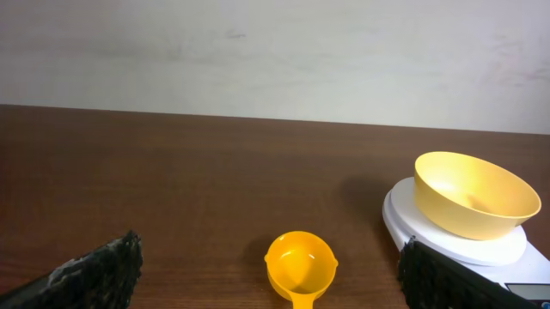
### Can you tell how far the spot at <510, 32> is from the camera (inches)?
About 22in.

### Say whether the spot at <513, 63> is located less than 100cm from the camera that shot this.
Yes.

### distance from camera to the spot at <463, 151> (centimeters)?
About 56cm.

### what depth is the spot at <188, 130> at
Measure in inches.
About 22in.

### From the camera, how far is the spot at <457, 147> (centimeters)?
About 57cm.

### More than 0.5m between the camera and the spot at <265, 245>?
No.

